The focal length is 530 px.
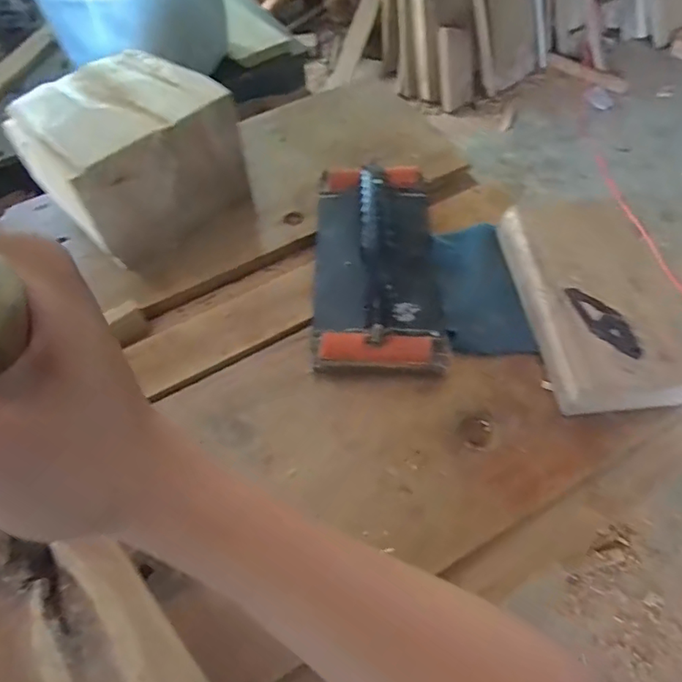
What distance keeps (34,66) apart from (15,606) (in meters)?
0.810

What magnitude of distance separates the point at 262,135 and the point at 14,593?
0.463m

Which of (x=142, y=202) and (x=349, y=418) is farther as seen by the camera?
(x=142, y=202)

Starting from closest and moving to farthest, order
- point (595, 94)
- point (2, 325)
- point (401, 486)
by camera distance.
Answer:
1. point (2, 325)
2. point (401, 486)
3. point (595, 94)

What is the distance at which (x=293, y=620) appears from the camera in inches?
12.03

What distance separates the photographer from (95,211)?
0.402 meters

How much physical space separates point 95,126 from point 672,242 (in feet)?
5.927

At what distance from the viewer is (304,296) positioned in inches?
17.55

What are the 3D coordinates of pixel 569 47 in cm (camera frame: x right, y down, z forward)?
(98.4, -126.7, 236.8)

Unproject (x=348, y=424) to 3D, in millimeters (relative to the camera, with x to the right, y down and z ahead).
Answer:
(5, 60, 377)

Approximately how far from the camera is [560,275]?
0.402m

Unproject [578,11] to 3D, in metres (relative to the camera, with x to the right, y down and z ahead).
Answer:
(1.022, -1.423, 2.374)

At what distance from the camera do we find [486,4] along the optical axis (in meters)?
2.135

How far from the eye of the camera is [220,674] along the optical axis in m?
0.294

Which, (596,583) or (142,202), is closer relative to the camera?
(142,202)

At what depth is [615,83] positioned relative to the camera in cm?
225.4

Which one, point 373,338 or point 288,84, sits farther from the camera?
point 288,84

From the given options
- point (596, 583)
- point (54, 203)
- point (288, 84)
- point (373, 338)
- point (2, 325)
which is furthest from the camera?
point (596, 583)

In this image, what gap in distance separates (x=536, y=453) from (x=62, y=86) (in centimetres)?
47.9

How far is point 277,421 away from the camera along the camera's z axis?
14.98 inches

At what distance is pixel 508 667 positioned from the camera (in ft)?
0.989

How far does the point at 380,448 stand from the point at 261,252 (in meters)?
0.210

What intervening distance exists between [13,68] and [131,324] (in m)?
0.601
